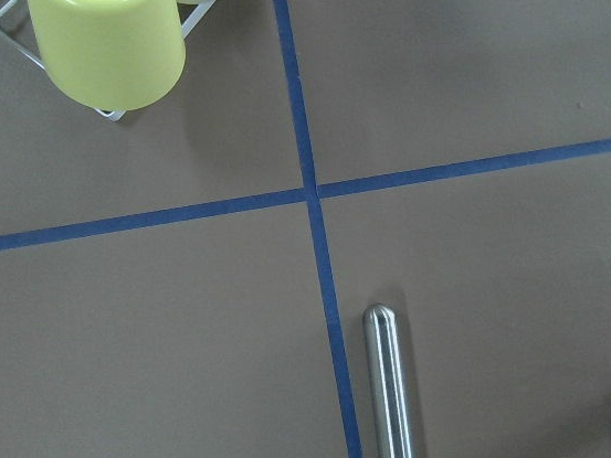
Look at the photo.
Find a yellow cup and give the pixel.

[105, 29]

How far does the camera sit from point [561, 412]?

365mm

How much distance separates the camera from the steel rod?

350mm

